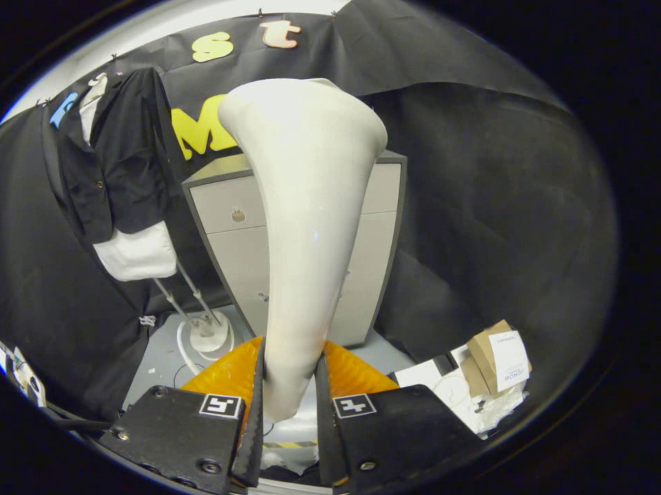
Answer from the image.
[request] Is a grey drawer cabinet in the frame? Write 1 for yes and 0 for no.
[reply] 1
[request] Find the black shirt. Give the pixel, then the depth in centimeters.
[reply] (122, 158), 33 centimetres
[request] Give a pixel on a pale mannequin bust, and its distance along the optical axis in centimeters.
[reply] Not found.
